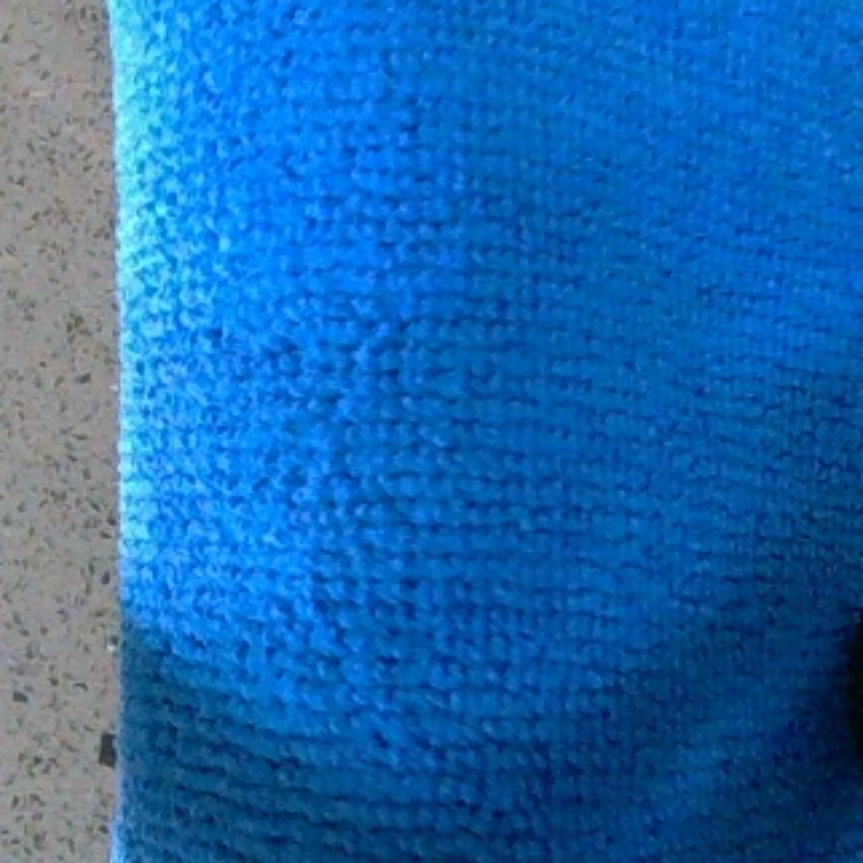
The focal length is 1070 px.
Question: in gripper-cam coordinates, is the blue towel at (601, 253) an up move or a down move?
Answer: up

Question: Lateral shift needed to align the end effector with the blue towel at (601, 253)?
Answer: right 0.016m

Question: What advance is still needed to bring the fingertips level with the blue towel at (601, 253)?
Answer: 0.010m

